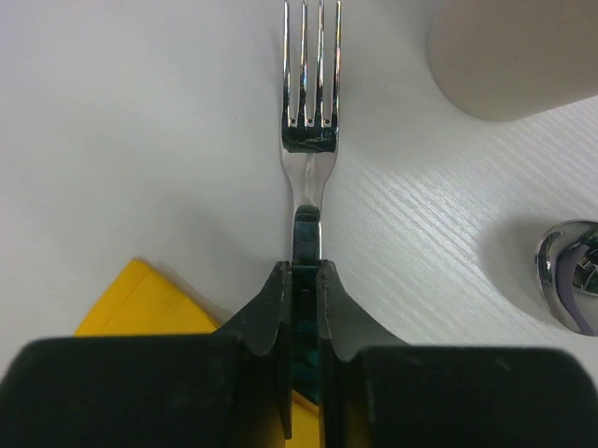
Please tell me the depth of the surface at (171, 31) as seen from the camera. approx. 142 mm
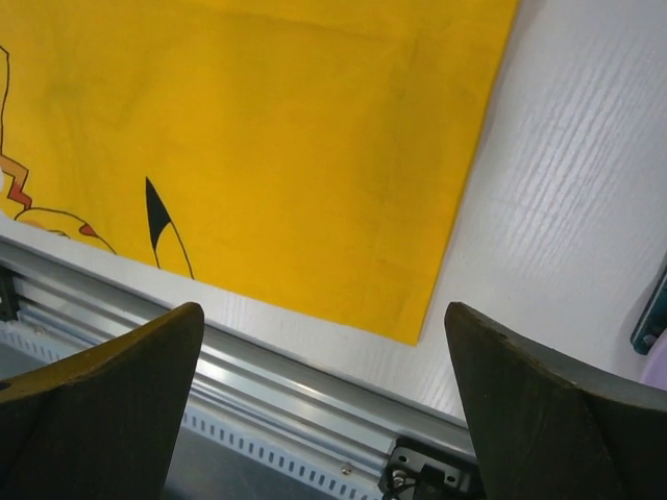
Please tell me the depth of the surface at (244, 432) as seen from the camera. approx. 392 mm
